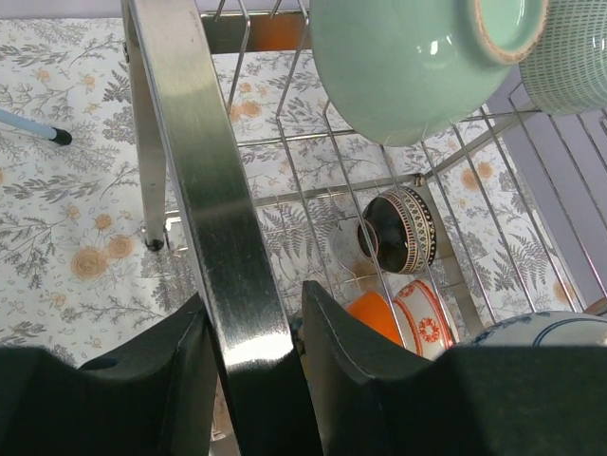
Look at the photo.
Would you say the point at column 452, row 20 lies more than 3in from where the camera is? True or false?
true
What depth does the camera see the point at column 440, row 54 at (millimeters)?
Looks like 176mm.
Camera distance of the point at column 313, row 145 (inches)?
It's about 24.9in away.
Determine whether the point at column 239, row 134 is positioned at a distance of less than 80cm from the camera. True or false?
true
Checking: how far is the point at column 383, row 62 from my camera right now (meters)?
0.181m from the camera.
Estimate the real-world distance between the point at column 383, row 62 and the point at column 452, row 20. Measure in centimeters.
Around 3.0cm.
